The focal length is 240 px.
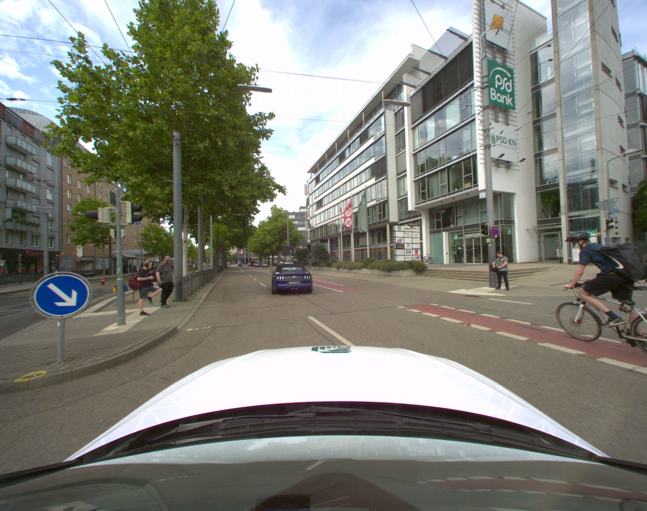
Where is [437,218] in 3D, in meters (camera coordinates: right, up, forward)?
(13.59, 4.35, 29.91)

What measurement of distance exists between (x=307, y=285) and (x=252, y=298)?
2.41 metres

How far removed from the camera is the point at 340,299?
9442 mm

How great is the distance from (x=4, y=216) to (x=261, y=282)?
39.6 m

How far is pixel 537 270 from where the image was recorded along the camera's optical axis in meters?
16.1

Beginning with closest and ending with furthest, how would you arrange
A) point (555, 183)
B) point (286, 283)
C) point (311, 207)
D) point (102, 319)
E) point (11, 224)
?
point (102, 319), point (286, 283), point (555, 183), point (11, 224), point (311, 207)

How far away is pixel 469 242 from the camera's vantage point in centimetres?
2815

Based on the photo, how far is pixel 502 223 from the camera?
21.7 meters

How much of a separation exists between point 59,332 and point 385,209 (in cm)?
3389

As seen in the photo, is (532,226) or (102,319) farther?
(532,226)

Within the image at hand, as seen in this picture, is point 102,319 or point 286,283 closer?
point 102,319

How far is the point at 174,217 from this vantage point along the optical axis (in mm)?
9575

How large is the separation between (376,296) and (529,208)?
2157cm

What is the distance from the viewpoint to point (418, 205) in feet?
91.7

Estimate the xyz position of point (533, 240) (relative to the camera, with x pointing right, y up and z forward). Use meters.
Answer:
(19.09, 1.22, 22.53)

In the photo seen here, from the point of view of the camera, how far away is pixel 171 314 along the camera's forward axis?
7463mm

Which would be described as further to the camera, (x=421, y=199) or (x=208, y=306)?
(x=421, y=199)

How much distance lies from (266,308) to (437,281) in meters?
11.7

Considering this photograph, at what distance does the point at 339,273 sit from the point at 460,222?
46.4 feet

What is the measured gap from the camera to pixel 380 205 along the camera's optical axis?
37729 mm

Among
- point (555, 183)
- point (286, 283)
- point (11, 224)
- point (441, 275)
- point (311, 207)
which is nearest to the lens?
point (286, 283)

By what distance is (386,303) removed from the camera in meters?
8.17

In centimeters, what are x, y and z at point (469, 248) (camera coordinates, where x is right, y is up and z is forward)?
(1645, 69, 2807)
